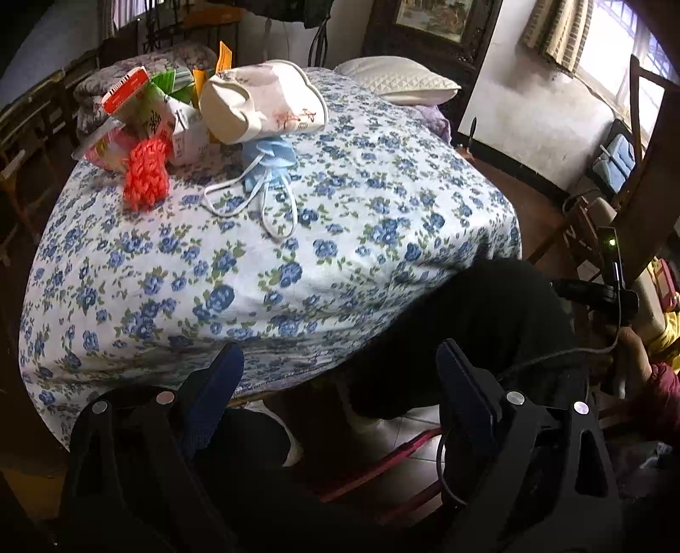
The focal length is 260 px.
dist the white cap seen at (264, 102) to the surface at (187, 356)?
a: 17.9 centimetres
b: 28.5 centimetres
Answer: a
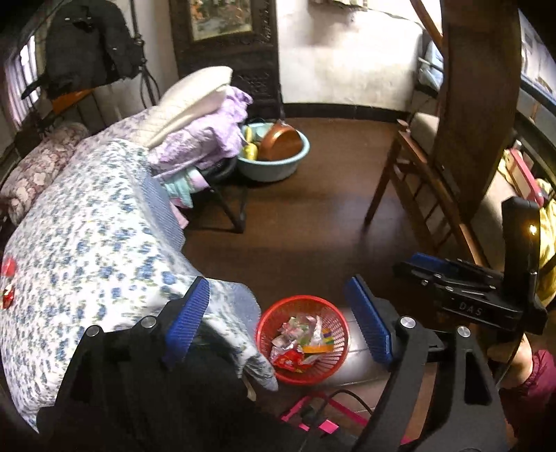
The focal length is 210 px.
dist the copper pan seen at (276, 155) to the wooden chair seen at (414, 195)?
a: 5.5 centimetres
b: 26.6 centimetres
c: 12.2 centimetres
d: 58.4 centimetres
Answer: d
